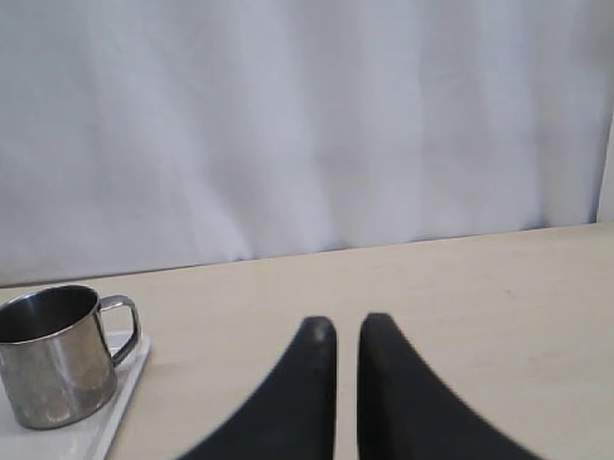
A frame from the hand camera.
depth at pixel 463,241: 27.8 in
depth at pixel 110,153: 26.2 in
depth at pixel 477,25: 24.3 in
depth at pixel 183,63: 24.7 in
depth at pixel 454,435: 2.9 in
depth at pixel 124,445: 17.8 in
